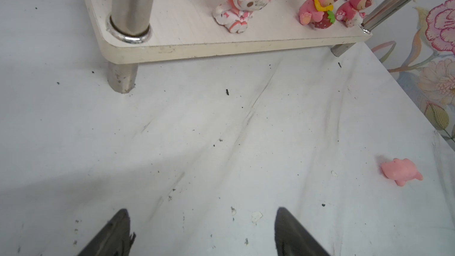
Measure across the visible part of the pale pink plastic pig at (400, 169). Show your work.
Physical span ≈ 3.6 cm
Edges: (397, 158), (405, 183)
Apparent span = sqrt((405 - 397)^2 + (183 - 158)^2) = 26 px
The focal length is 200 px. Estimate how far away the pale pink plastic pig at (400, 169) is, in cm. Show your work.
Distance from the camera = focal length * physical span / apparent span = 200 * 3.6 / 26 = 27.7 cm
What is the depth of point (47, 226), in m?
0.12
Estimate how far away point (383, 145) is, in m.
0.34
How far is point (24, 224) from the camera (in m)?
0.12
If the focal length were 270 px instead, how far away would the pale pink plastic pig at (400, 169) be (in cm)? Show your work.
Distance from the camera = focal length * physical span / apparent span = 270 * 3.6 / 26 = 37.4 cm
